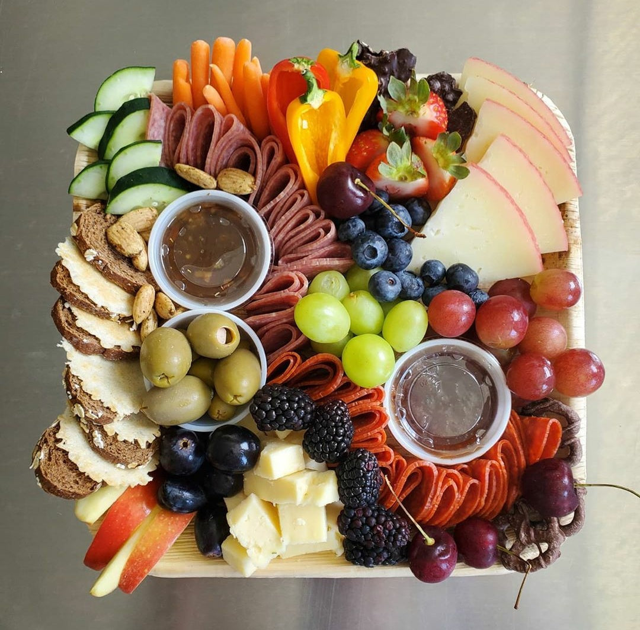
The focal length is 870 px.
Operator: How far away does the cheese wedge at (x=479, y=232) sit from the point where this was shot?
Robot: Approximately 43.0 centimetres.
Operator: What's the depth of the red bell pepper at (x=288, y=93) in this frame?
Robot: Approximately 43.5 centimetres.
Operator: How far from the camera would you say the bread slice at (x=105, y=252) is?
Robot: Approximately 41.9 centimetres.
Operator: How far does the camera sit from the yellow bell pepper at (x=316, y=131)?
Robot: Approximately 43.2 centimetres.
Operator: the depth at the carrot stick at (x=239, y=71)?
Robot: Approximately 44.6 centimetres.
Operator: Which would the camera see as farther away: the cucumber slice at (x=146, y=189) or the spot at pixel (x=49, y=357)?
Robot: The spot at pixel (x=49, y=357).
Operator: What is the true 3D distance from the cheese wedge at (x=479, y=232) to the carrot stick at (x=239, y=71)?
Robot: Approximately 14.7 centimetres.
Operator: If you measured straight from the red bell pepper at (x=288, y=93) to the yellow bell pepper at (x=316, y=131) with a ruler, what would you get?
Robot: Approximately 2.4 centimetres.
